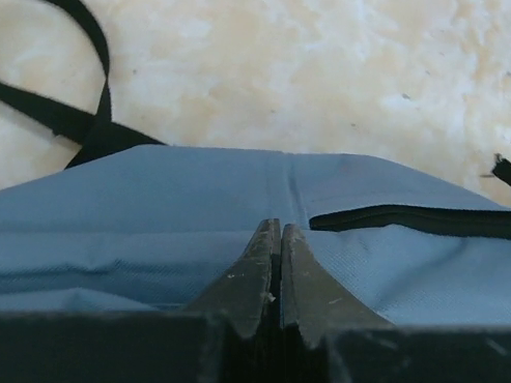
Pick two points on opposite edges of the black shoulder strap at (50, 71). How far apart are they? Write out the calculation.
Actual size ≈ 7.4 cm
Edge pixels: (17, 109), (96, 21)
Apparent size = √((96 − 17)² + (109 − 21)²) = 118 px
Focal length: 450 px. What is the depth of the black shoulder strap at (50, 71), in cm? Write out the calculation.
Distance = focal length × actual size ÷ apparent size = 450 × 7.4 ÷ 118 = 28.2 cm
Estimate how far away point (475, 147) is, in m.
0.31
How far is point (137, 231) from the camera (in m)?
0.20
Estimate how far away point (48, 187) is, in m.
0.20
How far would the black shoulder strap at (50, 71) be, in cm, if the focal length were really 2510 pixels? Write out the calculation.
Distance = focal length × actual size ÷ apparent size = 2510 × 7.4 ÷ 118 = 157.4 cm
